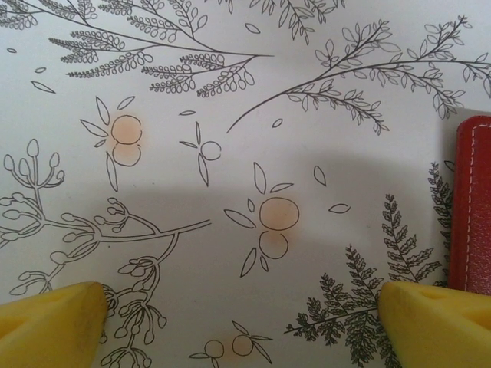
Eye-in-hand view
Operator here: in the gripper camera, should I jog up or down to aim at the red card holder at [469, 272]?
up
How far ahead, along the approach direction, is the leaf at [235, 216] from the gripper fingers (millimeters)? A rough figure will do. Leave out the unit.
14
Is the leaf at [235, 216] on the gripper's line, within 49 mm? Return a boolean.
true
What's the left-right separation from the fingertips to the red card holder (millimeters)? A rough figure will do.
64 right
